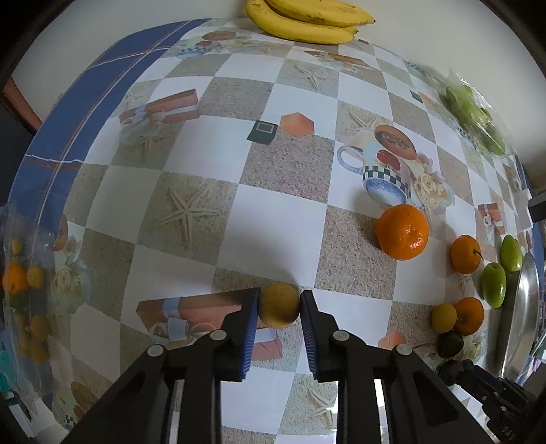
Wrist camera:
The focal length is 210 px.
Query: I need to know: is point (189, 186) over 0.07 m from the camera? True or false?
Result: true
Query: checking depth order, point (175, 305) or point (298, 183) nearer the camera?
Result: point (175, 305)
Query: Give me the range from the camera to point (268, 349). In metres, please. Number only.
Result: 0.125
